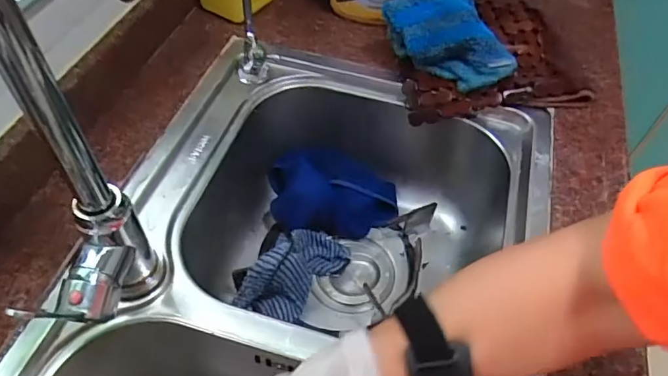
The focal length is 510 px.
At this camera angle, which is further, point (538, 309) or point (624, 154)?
point (624, 154)

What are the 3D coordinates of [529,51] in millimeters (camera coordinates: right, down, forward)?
(234, -162, 609)

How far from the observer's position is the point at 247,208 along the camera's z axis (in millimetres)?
650

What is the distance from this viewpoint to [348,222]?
659 mm

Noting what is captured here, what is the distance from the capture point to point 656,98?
1159mm

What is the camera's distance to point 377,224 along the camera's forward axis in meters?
0.668

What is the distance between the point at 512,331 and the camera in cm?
27.0

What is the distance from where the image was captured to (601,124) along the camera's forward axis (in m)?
0.565

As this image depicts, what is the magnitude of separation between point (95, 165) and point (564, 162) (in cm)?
44.3

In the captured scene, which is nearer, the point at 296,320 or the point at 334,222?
the point at 296,320

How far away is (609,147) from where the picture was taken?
0.545 meters

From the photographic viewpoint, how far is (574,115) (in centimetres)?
57.5

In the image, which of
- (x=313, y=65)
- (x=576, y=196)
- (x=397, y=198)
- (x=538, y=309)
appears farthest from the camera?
(x=397, y=198)

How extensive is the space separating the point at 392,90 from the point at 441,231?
7.85 inches

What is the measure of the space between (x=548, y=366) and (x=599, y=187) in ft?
0.944

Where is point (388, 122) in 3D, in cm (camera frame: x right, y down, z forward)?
(6.6, -8.0, 61.8)

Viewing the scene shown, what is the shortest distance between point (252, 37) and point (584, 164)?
0.377 m

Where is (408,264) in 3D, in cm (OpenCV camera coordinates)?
(9.6, 9.8, 65.0)

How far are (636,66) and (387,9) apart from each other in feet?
2.697

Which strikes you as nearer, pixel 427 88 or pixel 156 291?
pixel 156 291

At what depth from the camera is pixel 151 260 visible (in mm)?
438

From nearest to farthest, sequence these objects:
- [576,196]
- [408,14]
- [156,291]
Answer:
[156,291] < [576,196] < [408,14]

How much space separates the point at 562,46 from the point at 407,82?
20.8 centimetres
